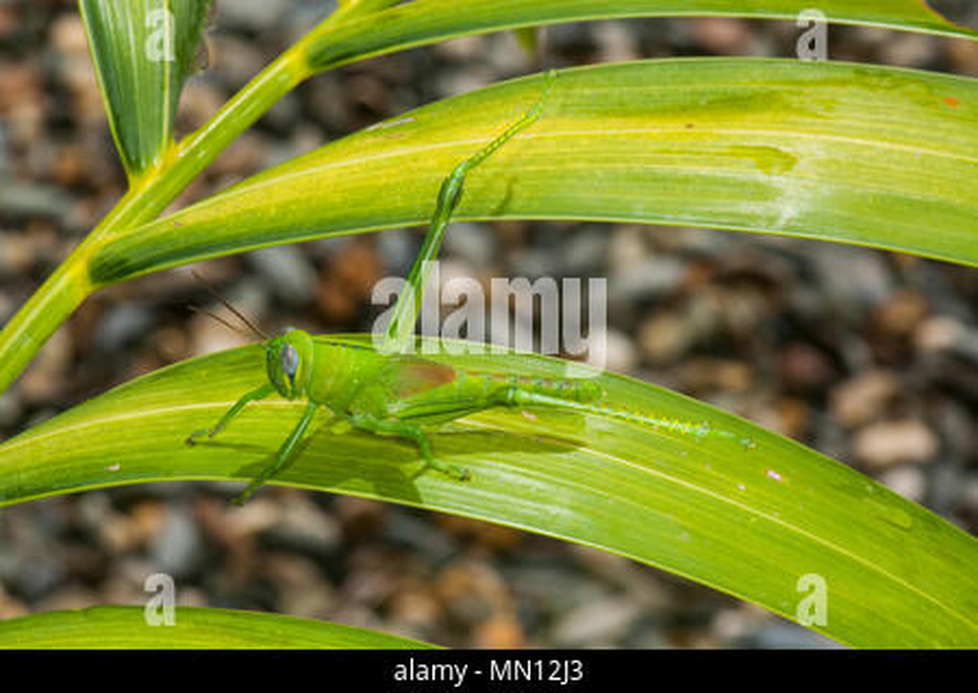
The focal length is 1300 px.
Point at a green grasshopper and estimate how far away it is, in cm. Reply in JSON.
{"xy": [409, 376], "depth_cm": 18.3}
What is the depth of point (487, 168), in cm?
16.0
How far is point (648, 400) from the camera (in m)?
0.16
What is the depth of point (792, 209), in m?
0.15
